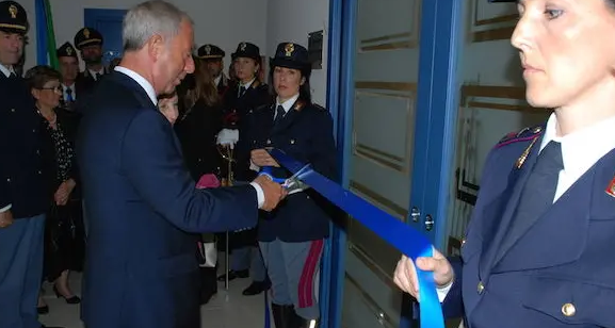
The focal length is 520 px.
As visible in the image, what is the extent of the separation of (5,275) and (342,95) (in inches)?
79.2

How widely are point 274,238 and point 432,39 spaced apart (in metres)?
1.29

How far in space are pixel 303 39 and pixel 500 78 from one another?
7.06 ft

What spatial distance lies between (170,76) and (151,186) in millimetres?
410

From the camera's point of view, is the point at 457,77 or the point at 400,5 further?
the point at 400,5

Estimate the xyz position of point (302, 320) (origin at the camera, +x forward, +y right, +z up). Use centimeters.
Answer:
(274, -3, -82)

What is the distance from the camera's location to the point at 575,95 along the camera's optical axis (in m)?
0.80

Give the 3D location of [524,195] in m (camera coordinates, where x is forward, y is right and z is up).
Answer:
(0.89, 0.37, -0.05)

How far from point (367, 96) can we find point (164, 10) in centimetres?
111

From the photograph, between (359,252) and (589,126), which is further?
(359,252)

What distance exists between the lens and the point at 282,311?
272 centimetres

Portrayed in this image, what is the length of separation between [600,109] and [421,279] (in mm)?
405

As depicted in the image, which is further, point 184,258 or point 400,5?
point 400,5

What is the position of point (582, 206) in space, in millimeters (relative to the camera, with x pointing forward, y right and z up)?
(791, 415, -63)

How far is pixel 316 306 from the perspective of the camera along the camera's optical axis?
272 centimetres

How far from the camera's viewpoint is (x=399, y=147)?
2.12 m

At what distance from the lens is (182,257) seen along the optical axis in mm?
1699

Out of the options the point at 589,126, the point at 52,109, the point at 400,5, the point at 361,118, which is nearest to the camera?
the point at 589,126

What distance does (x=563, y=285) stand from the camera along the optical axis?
0.78m

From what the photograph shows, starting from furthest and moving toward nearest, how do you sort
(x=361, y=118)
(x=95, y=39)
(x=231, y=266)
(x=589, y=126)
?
(x=95, y=39), (x=231, y=266), (x=361, y=118), (x=589, y=126)

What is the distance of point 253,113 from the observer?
2.87 m

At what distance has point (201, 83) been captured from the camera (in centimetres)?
344

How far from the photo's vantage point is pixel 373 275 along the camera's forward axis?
2412 mm
